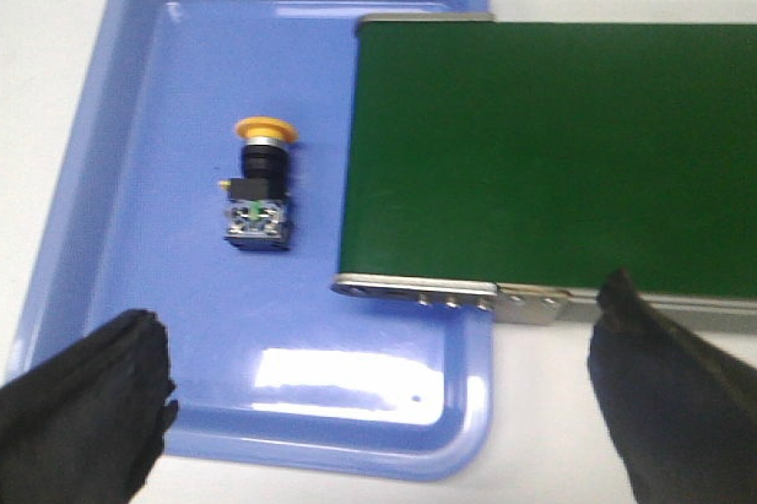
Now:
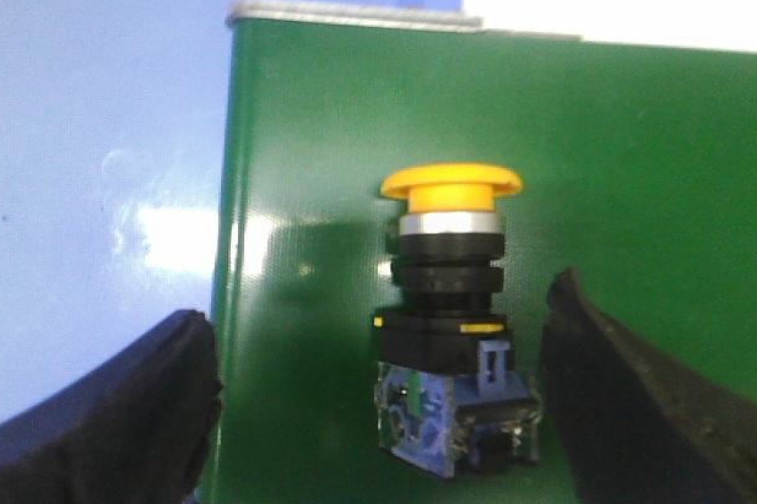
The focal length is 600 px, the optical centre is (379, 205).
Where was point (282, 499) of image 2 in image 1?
[383, 263]
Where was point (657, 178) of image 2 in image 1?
[610, 87]
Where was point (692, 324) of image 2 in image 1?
[641, 166]
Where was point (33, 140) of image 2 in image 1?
[236, 121]
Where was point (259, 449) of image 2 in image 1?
[370, 235]
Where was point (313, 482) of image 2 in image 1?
[401, 254]
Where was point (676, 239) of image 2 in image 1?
[625, 119]
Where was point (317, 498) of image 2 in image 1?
[404, 263]
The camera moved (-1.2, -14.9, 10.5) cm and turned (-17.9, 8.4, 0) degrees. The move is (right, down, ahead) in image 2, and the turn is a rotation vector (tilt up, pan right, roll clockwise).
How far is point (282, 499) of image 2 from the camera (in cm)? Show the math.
In image 1: (383, 263)
Lens distortion: small
Without the rotation = (383, 263) rotated by (17.9, -8.4, 0) degrees = (293, 73)
Parallax in y = 73 - 499 = -426 px
Pixels from centre = 73 - 205 = -132 px
Depth = (focal length * move down - pixels from centre * move ahead) / parallax = (600 * (-14.9) - (-132) * 10.5) / (-426) = (-8940 - (-1386)) / (-426) = -7554 / (-426) = 17.7 cm
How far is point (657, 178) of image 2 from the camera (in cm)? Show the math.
In image 1: (610, 87)
Lens distortion: small
Without the rotation = (610, 87) rotated by (17.9, -8.4, 0) degrees = (534, -117)
Parallax in y = -117 - 178 = -295 px
Pixels from centre = -117 - 205 = -322 px
Depth = (focal length * move down - pixels from centre * move ahead) / parallax = (600 * (-14.9) - (-322) * 10.5) / (-295) = (-8940 - (-3381)) / (-295) = -5559 / (-295) = 18.8 cm
